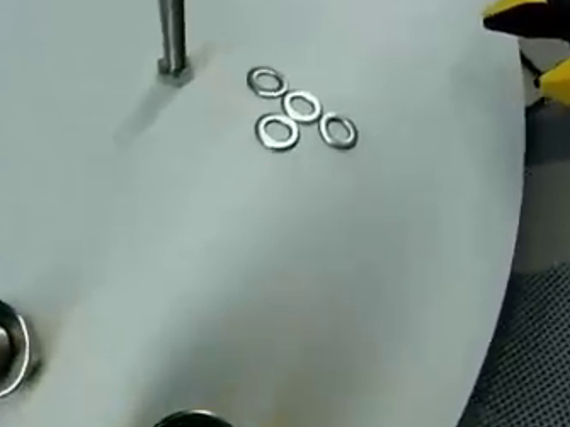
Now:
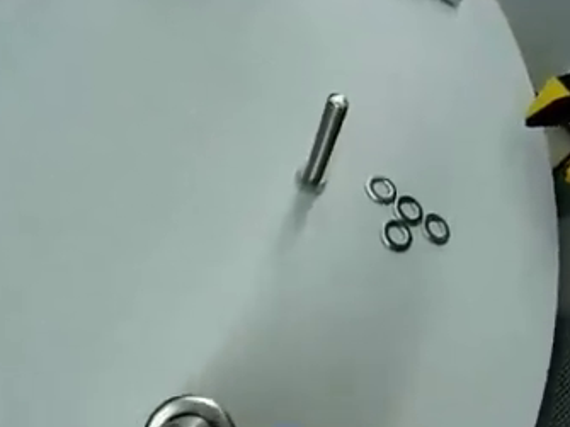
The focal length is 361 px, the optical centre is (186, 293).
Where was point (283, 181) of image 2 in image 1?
[143, 74]
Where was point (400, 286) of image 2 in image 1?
[273, 191]
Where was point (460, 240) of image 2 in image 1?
[371, 147]
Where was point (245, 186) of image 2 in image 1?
[100, 81]
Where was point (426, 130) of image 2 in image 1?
[349, 31]
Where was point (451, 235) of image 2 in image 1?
[360, 140]
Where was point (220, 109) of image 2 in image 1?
[98, 11]
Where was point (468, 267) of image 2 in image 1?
[382, 182]
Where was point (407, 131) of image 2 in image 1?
[322, 30]
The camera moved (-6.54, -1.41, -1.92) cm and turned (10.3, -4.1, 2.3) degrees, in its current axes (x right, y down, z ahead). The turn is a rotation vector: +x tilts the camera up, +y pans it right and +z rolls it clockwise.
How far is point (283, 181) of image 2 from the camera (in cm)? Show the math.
Same point in image 1: (143, 74)
Lens distortion: too large to triangulate
Depth ≈ 18.4 cm
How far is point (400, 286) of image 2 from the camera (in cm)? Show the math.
Same point in image 1: (273, 191)
Lens distortion: too large to triangulate
Depth ≈ 16.1 cm
